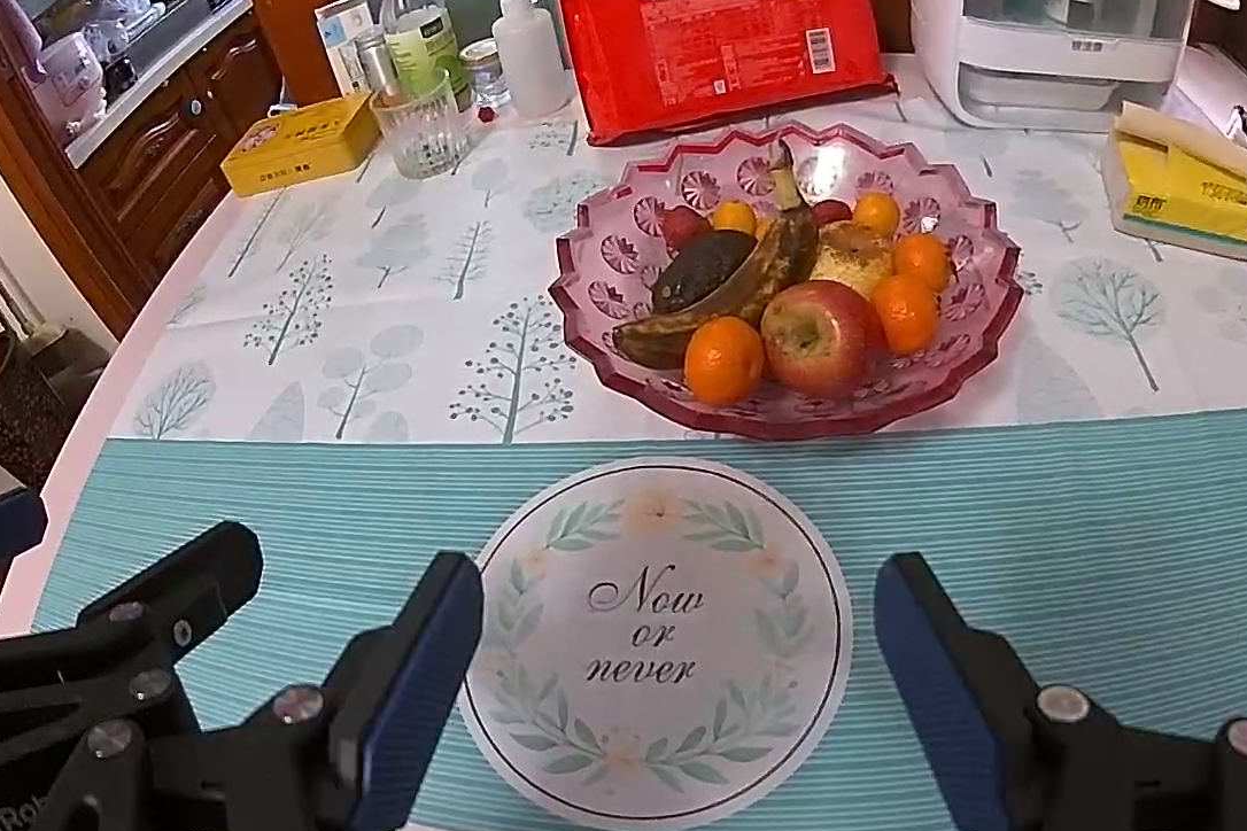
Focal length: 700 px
What width must the gripper clear to close on the red apple at column 825, row 335?

6.4 cm

how far away is the red apple at column 825, row 335 from the camera in this shot

35.8 cm

Please tell me whether the small orange at column 722, row 366 or the dark avocado is farther from the camera.

the dark avocado

Please give distance of the small orange at column 722, row 366 from the teal placemat at column 1201, row 568.

30.1 cm

